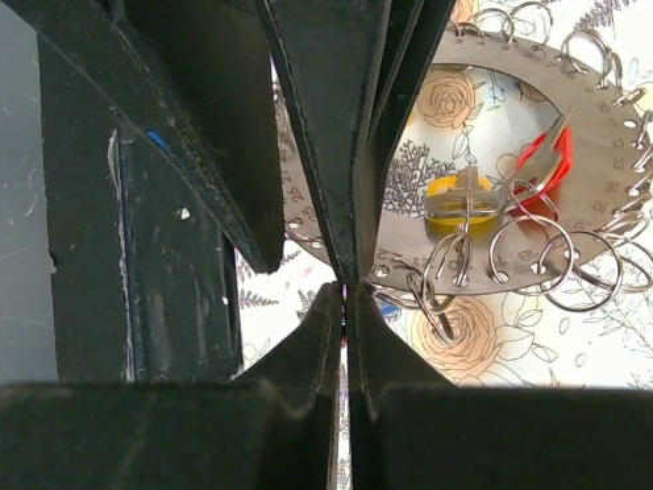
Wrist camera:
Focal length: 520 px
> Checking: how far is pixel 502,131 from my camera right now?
roughly 222 mm
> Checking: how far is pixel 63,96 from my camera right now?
roughly 311 mm
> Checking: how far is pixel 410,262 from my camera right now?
roughly 150 mm
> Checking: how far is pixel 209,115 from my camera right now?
roughly 95 mm
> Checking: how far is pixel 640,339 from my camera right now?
roughly 205 mm
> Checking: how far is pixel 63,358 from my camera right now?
roughly 313 mm
